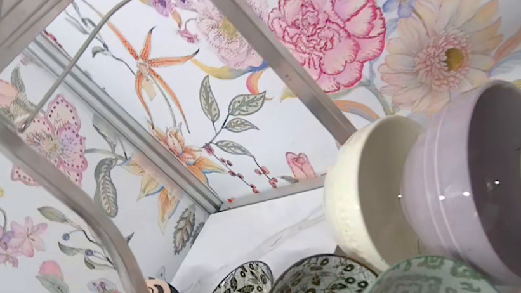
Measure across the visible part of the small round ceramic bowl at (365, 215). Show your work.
True span ~ 9.4 cm
Opposite edges: (371, 267), (373, 123)
Apparent span = sqrt((373 - 371)**2 + (267 - 123)**2) = 144 px
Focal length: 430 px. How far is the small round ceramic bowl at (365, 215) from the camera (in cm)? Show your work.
Depth = focal length * true span / apparent span = 430 * 9.4 / 144 = 28.1 cm
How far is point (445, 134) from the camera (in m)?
0.23
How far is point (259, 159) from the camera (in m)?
0.71
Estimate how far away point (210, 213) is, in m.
0.89
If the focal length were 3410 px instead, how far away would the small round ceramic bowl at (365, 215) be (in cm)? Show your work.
Depth = focal length * true span / apparent span = 3410 * 9.4 / 144 = 222.6 cm
